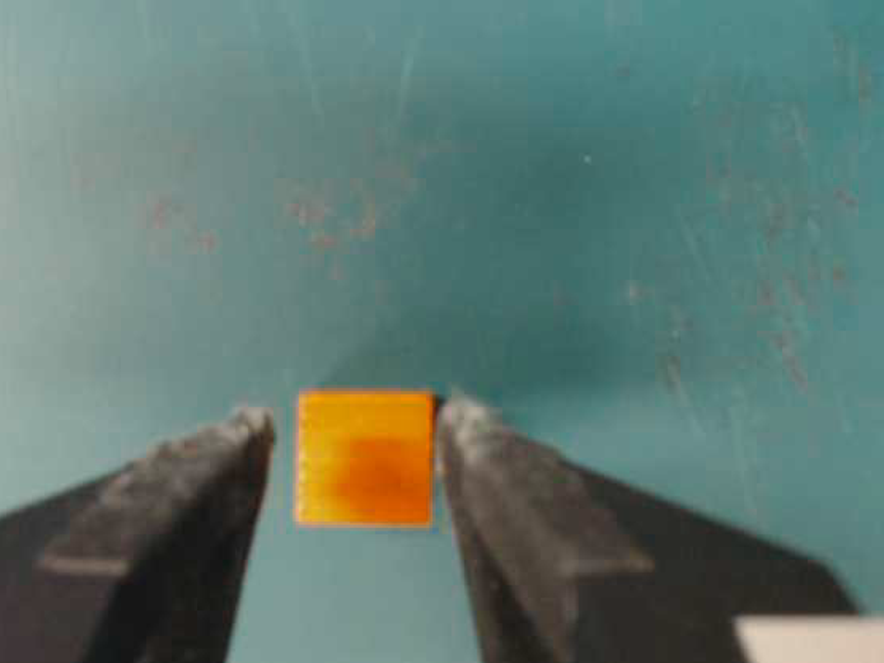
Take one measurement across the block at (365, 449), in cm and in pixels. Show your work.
Physical size ≈ 2.5 cm
Endpoints: (364, 527), (366, 391)
Apparent size = √((366 - 364)² + (527 - 391)²) = 136 px
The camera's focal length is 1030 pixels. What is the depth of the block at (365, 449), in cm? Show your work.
Distance = focal length · physical size / apparent size = 1030 · 2.5 / 136 = 18.9 cm
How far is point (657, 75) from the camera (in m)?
0.213
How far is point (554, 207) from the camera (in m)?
0.213
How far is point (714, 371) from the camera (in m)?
0.212
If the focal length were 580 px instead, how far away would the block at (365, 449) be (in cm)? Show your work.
Distance = focal length · physical size / apparent size = 580 · 2.5 / 136 = 10.7 cm
